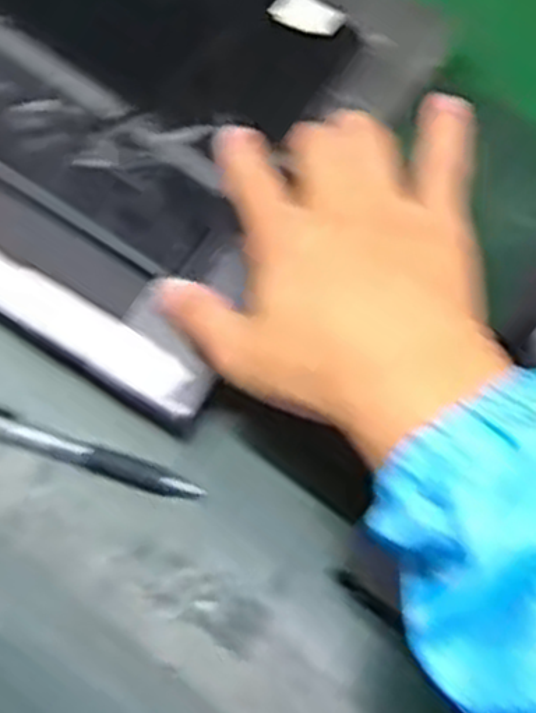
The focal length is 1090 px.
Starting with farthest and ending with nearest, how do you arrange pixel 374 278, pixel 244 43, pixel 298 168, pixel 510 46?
pixel 510 46 > pixel 244 43 > pixel 298 168 > pixel 374 278

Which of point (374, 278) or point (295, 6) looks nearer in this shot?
point (374, 278)

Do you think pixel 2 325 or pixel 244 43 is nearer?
pixel 2 325

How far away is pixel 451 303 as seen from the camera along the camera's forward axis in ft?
1.342

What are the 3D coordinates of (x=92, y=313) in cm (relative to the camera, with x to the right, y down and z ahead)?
(-7.9, -2.0, 48.7)

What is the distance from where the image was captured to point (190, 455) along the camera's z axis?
1.635 feet

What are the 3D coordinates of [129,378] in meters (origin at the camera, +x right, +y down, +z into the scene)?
(-0.061, 0.009, 0.480)

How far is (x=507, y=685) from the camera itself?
0.349m

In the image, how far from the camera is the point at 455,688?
35.7cm

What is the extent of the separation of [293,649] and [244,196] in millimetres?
193

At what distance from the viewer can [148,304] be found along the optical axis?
18.94 inches

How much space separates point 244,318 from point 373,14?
203 millimetres

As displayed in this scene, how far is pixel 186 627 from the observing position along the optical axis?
1.533 feet

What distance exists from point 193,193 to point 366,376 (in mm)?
142

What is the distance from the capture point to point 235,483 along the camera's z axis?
19.61 inches

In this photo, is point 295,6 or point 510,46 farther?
point 510,46

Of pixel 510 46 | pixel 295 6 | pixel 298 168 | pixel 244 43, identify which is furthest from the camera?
pixel 510 46

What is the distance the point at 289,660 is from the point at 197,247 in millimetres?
182

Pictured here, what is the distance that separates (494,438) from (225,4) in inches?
16.82

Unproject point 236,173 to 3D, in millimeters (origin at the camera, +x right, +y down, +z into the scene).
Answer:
(-14, -81, 477)

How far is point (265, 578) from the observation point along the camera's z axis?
0.480 metres

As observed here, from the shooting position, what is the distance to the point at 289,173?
0.474m

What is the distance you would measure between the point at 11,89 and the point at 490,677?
347 millimetres
